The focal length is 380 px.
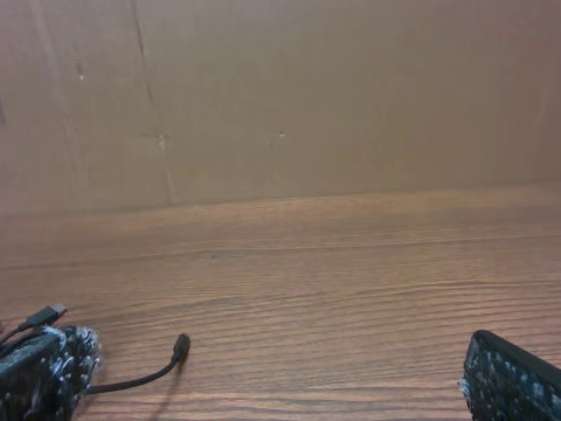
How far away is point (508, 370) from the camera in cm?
7.7

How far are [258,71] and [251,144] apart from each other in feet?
0.36

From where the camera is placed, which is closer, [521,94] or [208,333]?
[208,333]

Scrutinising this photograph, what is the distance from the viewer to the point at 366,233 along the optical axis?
1.682 ft

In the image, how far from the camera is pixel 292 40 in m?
0.54

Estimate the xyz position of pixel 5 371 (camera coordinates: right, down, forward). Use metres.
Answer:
(-0.050, 0.029, 0.068)

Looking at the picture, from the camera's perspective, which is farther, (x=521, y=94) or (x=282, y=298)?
(x=521, y=94)

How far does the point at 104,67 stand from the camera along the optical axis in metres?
0.56

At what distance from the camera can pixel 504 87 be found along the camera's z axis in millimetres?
566

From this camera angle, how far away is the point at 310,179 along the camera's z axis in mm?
628

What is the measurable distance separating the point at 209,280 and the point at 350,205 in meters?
0.26

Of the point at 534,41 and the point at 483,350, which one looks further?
the point at 534,41

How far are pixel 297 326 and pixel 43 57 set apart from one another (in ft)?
1.74

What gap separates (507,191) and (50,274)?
674 millimetres

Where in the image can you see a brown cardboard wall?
[320, 95]

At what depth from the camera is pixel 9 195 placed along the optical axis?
64.1 cm

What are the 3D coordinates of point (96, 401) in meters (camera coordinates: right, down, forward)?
(-0.147, 0.153, 0.303)

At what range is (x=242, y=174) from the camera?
625mm
